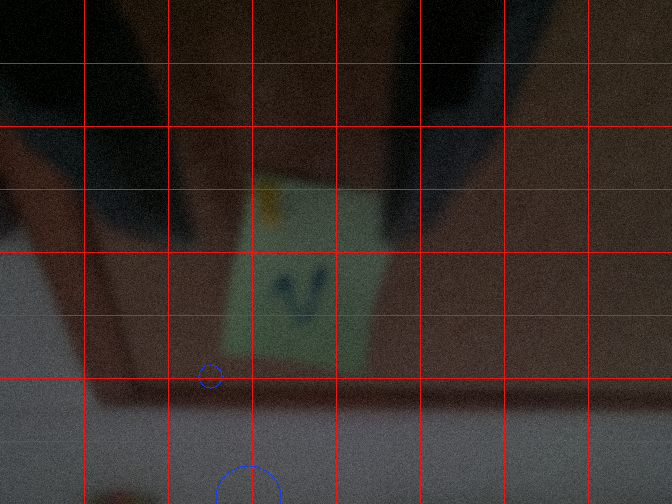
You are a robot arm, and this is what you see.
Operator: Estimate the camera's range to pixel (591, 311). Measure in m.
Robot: Around 0.18 m
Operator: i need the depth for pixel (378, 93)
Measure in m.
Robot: Around 0.11 m
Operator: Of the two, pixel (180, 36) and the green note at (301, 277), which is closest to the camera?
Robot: Pixel (180, 36)
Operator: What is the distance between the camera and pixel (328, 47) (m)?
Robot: Around 0.10 m
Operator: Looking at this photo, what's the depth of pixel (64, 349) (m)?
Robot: Around 0.18 m
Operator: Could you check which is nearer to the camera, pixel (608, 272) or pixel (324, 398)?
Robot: Pixel (608, 272)
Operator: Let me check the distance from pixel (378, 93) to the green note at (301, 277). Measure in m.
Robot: Around 0.07 m
